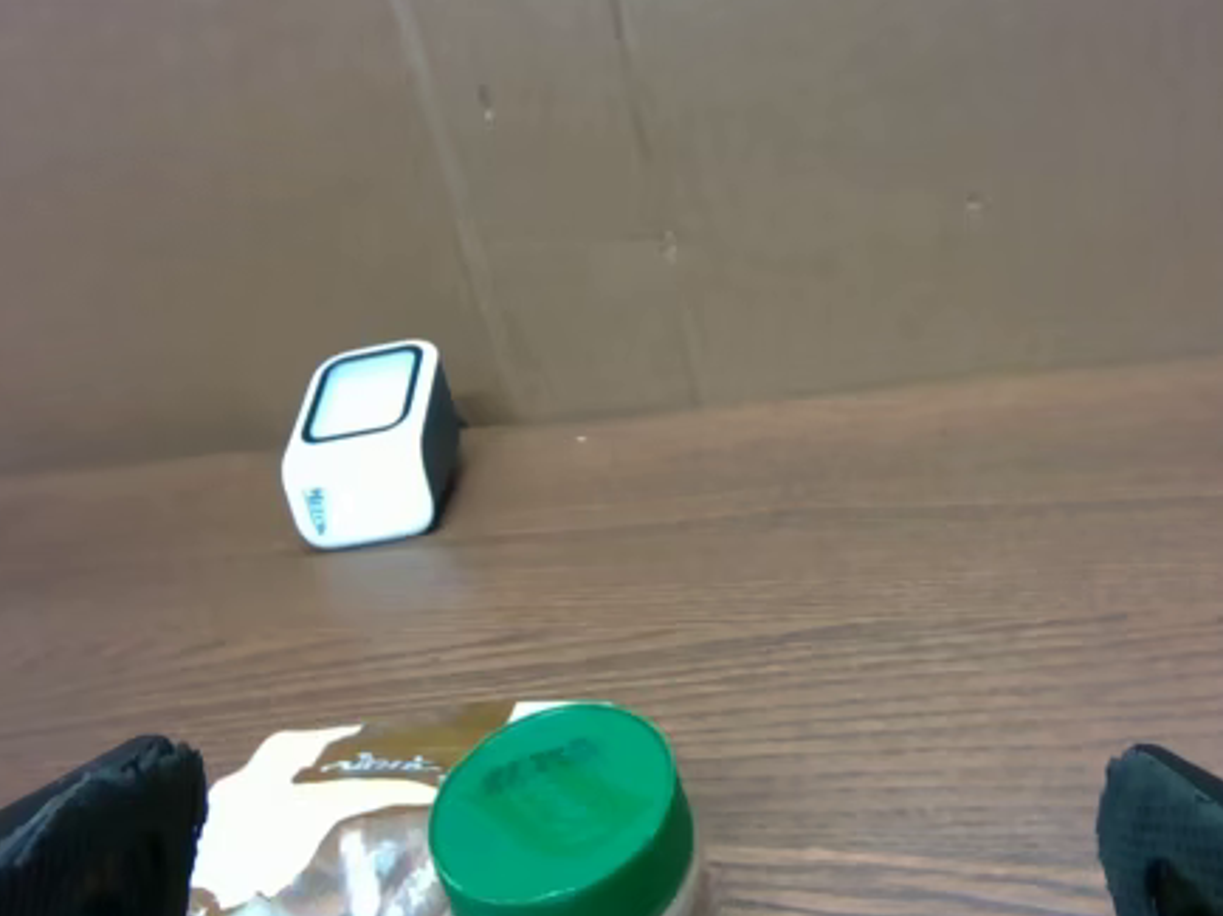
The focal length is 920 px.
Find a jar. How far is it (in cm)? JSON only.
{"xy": [565, 824], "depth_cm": 22.3}
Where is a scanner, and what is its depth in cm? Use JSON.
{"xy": [364, 443], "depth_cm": 55.5}
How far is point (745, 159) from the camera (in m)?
0.583
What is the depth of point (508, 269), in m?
0.653
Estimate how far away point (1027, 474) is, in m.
0.489
